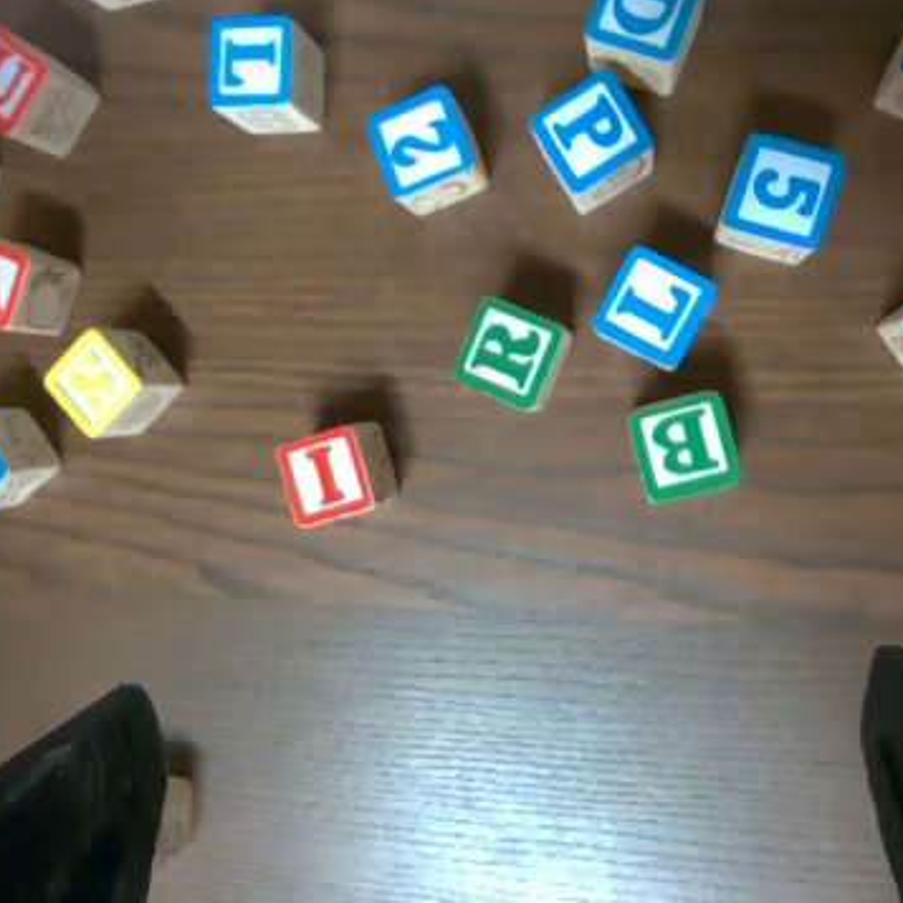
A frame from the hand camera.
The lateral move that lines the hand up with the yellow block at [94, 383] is 144 mm to the left.
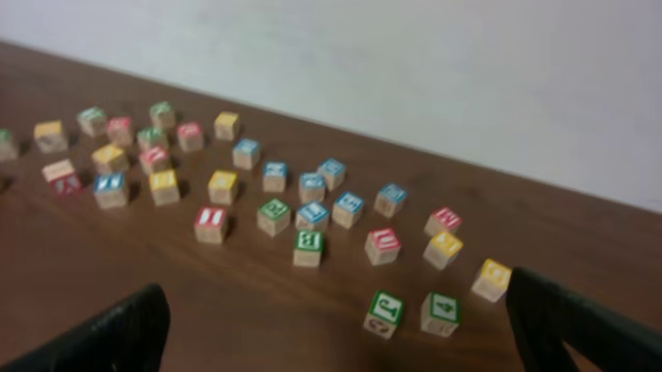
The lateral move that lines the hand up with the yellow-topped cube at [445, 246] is 139 mm to the right.
